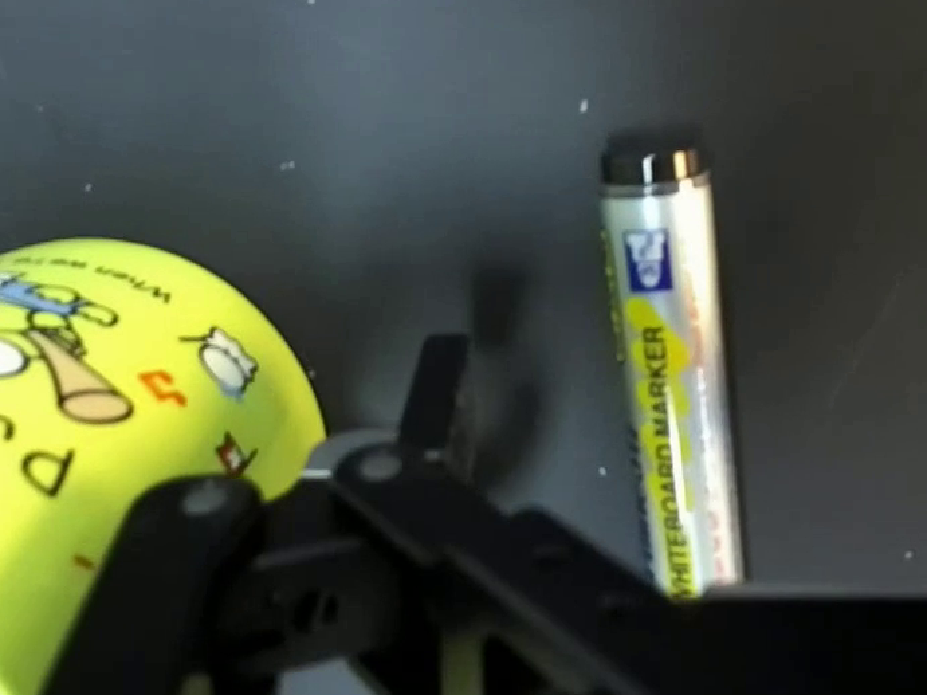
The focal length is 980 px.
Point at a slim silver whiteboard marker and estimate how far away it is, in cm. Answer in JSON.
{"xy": [679, 346], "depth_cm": 16.5}
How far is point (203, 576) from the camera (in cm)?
9.5
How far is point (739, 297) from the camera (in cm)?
17.8
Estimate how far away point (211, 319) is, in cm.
16.9
